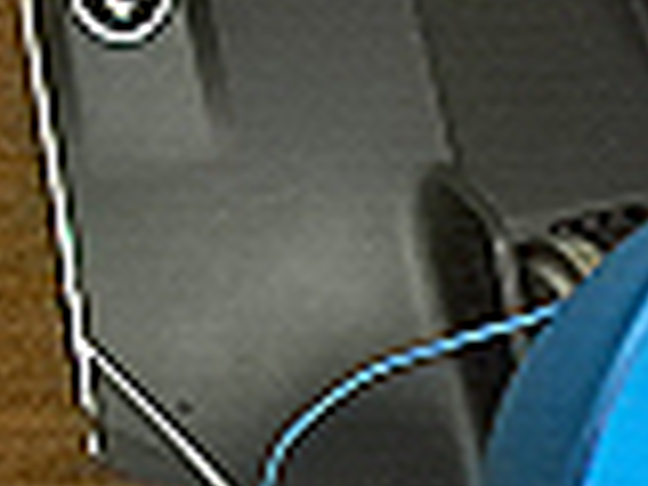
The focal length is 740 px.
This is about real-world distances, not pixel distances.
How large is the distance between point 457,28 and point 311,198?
16.9 centimetres

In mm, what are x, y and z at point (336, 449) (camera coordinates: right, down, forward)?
(7, 112, 395)

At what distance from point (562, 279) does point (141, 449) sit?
239mm

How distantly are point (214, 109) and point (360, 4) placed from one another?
11.2 centimetres

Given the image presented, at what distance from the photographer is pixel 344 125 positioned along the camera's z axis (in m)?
0.435

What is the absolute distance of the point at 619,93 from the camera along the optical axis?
1.628 feet

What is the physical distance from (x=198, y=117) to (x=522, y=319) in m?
0.213

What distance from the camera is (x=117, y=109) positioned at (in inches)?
16.56

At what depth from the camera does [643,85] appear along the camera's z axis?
501 millimetres

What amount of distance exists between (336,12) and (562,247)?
19.5 cm

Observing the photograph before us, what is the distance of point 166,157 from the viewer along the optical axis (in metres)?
0.420

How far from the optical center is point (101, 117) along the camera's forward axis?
0.419m

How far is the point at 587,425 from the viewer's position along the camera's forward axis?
0.470ft

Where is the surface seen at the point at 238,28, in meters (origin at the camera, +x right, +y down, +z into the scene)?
(-0.050, -0.127, 0.439)

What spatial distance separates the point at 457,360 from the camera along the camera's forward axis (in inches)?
16.05

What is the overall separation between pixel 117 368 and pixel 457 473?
0.192 meters

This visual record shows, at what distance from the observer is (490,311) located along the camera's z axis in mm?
417

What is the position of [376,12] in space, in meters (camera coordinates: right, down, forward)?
(0.033, -0.141, 0.451)
